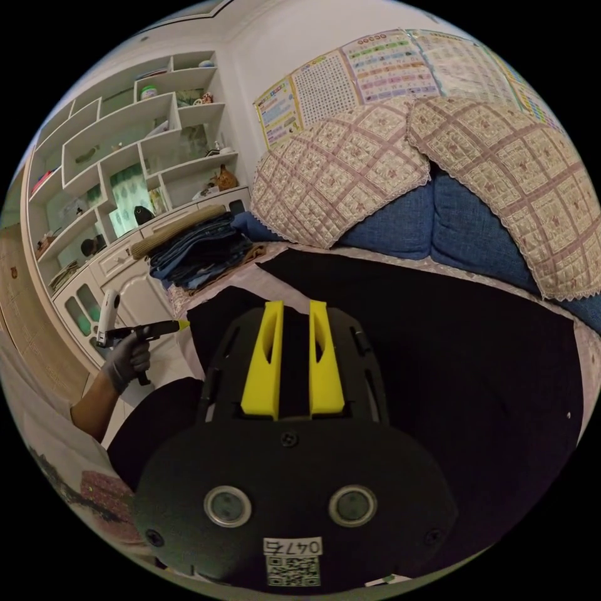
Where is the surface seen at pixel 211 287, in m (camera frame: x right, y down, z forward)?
(-0.463, -0.084, 0.818)

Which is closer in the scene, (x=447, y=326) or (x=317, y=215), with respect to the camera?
(x=447, y=326)

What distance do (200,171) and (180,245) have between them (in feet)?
5.574

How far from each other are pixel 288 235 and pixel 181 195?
73.32 inches

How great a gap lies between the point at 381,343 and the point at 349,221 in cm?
56.4

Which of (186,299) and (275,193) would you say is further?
(275,193)

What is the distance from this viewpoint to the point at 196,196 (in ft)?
4.783

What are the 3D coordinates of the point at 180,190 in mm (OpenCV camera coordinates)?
(-1550, -1430, 1620)

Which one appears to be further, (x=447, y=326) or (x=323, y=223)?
(x=323, y=223)

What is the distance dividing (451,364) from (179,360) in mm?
2079

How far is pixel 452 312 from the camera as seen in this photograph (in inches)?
14.08

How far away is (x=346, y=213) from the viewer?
702 millimetres

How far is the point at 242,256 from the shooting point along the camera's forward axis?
3.293 ft

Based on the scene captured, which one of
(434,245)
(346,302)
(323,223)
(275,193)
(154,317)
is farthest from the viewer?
(154,317)

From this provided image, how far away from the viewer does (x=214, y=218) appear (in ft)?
2.636

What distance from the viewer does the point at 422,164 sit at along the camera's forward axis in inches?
18.51

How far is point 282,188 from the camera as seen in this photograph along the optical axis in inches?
37.91

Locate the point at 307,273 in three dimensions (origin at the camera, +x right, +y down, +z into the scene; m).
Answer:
(0.014, -0.122, 0.685)

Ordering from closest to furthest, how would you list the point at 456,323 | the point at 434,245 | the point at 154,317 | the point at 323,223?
the point at 456,323 → the point at 434,245 → the point at 323,223 → the point at 154,317

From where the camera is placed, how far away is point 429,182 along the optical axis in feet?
1.622

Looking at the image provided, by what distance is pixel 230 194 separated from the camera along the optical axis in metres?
1.620

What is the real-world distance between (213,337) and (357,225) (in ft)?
2.325

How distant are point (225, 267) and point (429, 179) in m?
1.090
